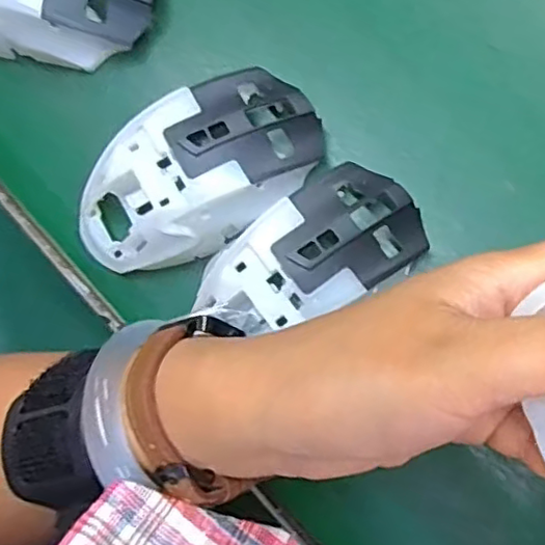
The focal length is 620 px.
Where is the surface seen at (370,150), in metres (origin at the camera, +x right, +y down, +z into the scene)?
(0.048, -0.059, 0.291)

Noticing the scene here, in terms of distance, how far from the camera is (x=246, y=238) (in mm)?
263

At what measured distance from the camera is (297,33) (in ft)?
1.016

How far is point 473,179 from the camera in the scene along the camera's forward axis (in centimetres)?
28.0

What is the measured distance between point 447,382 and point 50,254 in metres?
0.221

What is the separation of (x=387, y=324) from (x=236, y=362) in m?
0.046

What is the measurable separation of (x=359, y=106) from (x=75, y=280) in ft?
0.510

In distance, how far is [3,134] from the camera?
346 millimetres

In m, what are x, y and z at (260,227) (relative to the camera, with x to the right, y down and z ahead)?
(-0.003, -0.019, 0.262)

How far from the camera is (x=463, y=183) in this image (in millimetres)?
280

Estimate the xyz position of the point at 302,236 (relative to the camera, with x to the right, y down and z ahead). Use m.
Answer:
(0.014, -0.016, 0.257)

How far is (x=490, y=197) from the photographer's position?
0.277 m

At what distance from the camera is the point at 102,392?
0.211 meters

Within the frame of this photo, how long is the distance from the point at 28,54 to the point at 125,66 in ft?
0.143

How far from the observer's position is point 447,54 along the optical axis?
0.290 m

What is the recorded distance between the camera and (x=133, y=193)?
11.21 inches
